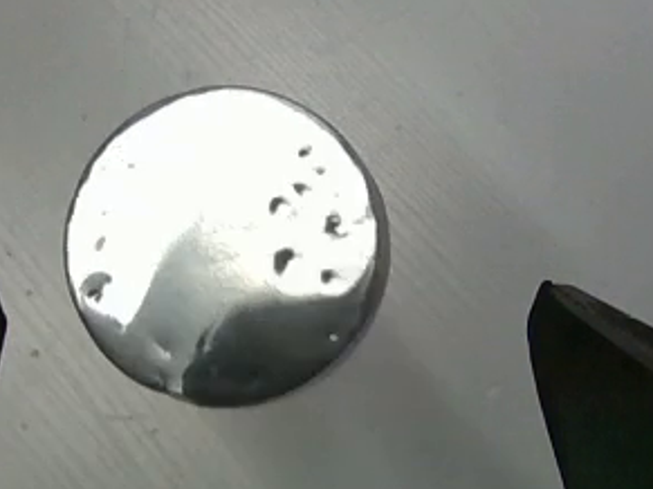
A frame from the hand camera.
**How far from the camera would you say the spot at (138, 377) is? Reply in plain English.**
Measured from the camera, the spot at (138, 377) is 15.2 cm away.

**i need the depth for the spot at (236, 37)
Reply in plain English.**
The z-distance from the camera to the spot at (236, 37) is 30.4 cm.

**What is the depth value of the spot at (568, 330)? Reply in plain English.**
Measured from the camera, the spot at (568, 330) is 13.2 cm away.

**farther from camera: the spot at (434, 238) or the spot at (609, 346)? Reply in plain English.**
Of the spot at (434, 238) and the spot at (609, 346), the one with the larger depth is the spot at (434, 238).

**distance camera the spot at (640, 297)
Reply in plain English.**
The range from the camera to the spot at (640, 297) is 30.1 cm.

